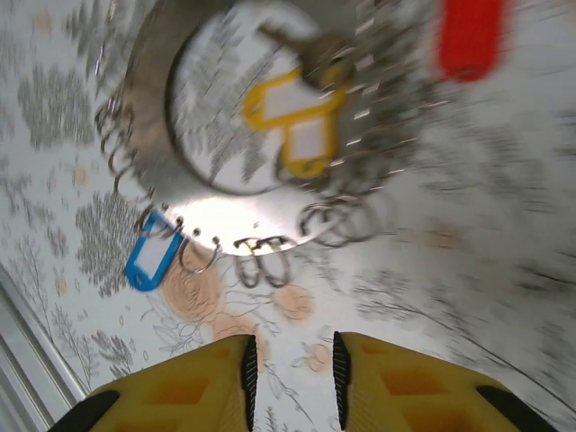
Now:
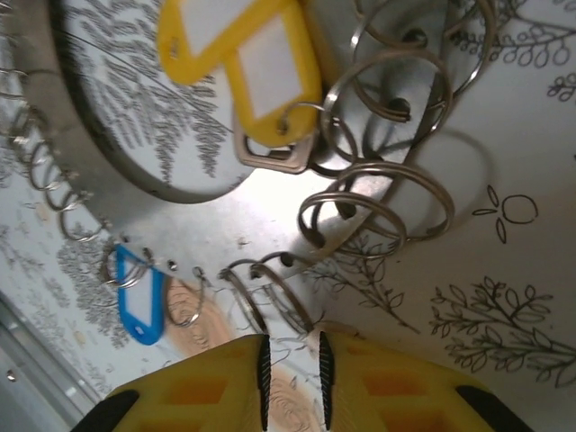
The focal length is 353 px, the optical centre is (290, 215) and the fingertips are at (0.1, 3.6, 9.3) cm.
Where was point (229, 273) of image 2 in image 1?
[240, 244]
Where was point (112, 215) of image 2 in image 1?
[160, 189]
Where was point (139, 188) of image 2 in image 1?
[193, 178]
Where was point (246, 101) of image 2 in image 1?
[290, 149]
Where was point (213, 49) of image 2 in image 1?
[279, 120]
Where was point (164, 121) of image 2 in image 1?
[227, 143]
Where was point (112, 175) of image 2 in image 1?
[172, 165]
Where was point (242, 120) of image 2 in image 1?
[283, 158]
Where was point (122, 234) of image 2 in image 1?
[164, 204]
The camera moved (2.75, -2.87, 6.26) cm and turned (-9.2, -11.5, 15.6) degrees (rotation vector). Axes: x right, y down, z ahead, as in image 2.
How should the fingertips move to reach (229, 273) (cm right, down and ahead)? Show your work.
Same point in image 1: (240, 244)
Lens distortion: small
With the camera's turn undone = (240, 244) rotated by (9.2, 11.5, -15.6) degrees = (312, 190)
Parallax in x = 312 - 229 = 83 px
Pixels from centre = 312 - 290 = 22 px
Depth = (focal length * move right - pixels from centre * move ahead) / parallax = (353 * 2.75 - 22 * 6.26) / 83 = (970.75 - 137.72) / 83 = 833.03 / 83 = 10.0 cm
Right of the camera = (x - centre x) * depth / focal length = (229 - 290) * 10.0 / 353 = -1.7 cm
Down from the camera = (y - centre y) * depth / focal length = (273 - 215) * 10.0 / 353 = 1.6 cm
From the fingertips = (right, down, depth) - fingertips = (-1.7, 1.6, 10.0) - (0.1, 3.6, 9.3) = (-1.8, -2.0, 0.7) cm
Between the fingers? maybe
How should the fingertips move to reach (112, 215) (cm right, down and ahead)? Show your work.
Same point in image 1: (160, 189)
Lens distortion: small
With the camera's turn undone = (160, 189) rotated by (9.2, 11.5, -15.6) degrees = (224, 160)
Parallax in x = 224 - 112 = 112 px
Pixels from centre = 224 - 290 = -66 px
Depth = (focal length * move right - pixels from centre * move ahead) / parallax = (353 * 2.75 - (-66) * 6.26) / 112 = (970.75 - (-413.16)) / 112 = 1383.91 / 112 = 12.4 cm
Right of the camera = (x - centre x) * depth / focal length = (112 - 290) * 12.4 / 353 = -6.3 cm
Down from the camera = (y - centre y) * depth / focal length = (215 - 215) * 12.4 / 353 = 0.0 cm
From the fingertips = (right, down, depth) - fingertips = (-6.3, 0.0, 12.4) - (0.1, 3.6, 9.3) = (-6.4, -3.6, 3.1) cm
Between the fingers? no
